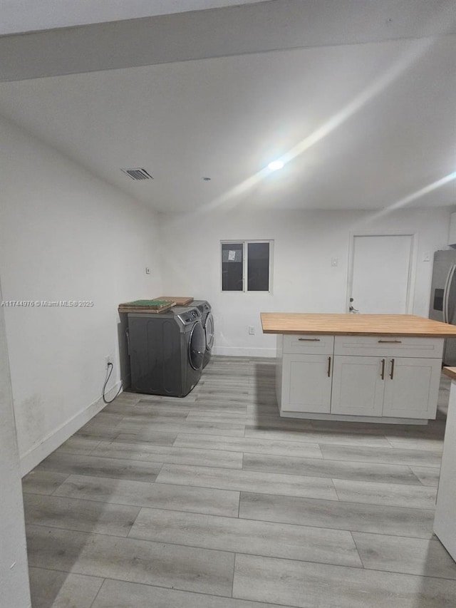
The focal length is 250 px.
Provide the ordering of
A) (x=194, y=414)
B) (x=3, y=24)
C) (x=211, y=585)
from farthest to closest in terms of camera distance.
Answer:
(x=194, y=414)
(x=211, y=585)
(x=3, y=24)

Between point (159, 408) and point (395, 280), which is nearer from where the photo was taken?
point (159, 408)

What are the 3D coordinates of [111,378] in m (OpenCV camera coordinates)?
(-1.26, 0.81, 2.69)

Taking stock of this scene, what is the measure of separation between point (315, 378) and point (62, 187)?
8.73 feet

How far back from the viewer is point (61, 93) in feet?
4.31

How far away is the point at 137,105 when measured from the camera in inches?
55.7

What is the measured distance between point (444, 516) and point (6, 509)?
190 cm

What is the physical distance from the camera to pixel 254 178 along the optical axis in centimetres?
251

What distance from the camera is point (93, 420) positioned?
7.69 ft

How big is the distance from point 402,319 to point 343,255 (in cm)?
149

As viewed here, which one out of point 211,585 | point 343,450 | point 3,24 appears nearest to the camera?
point 3,24

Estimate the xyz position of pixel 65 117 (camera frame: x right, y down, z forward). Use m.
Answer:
(-0.99, -1.14, 1.52)

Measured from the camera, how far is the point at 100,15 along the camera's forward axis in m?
0.71

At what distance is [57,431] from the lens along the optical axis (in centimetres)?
197

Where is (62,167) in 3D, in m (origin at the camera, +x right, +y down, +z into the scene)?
(-1.32, -1.09, 1.99)

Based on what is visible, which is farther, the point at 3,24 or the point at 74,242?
the point at 74,242

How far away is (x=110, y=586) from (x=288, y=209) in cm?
403

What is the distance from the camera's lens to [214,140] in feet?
5.87

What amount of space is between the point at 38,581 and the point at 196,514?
73cm

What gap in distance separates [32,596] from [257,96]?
2.58 m

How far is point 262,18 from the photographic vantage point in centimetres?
69

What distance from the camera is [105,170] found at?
2312mm

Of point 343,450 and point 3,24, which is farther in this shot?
point 343,450
